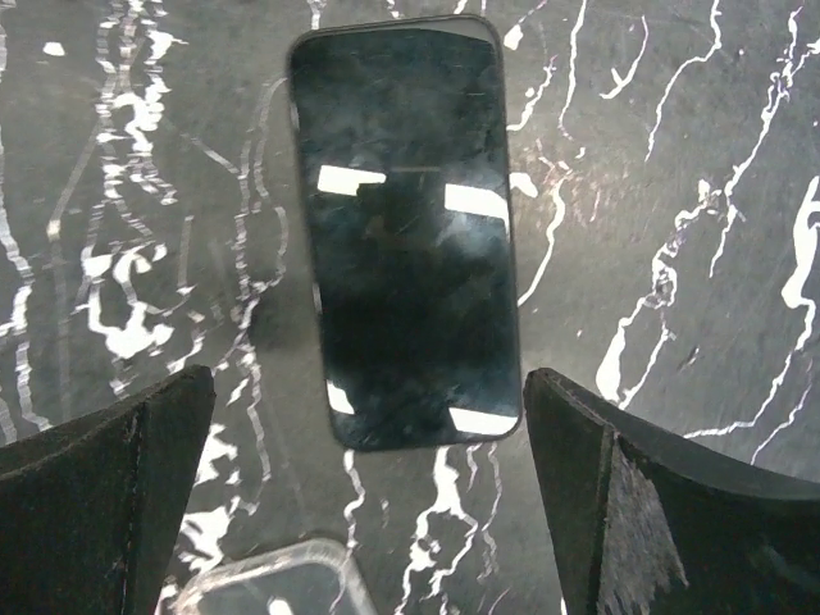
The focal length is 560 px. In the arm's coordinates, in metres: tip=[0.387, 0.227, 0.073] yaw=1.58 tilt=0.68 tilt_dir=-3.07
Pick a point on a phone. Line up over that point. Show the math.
Phone: at (396, 83)
Where the gripper would land: (380, 332)
Offset right in the picture ≈ 0.007 m
Offset up in the picture ≈ 0.085 m
Picture right, in the arm's axes = (cos(yaw), sin(yaw)) = (cos(1.58), sin(1.58)) = (-0.009, 1.000)
Picture up, in the arm's axes = (-sin(yaw), cos(yaw)) = (-1.000, -0.009)
Move = offset right × picture right + offset up × picture up = 0.007 × (-0.009, 1.000) + 0.085 × (-1.000, -0.009) = (-0.085, 0.006) m
Target = tip + move = (0.387, 0.227) + (-0.085, 0.006) = (0.302, 0.233) m
Length of the move = √((-0.085)² + 0.006²) = 0.085 m
Lined up before the move (within 0.02 m)? 0.085 ≥ 0.02, so no
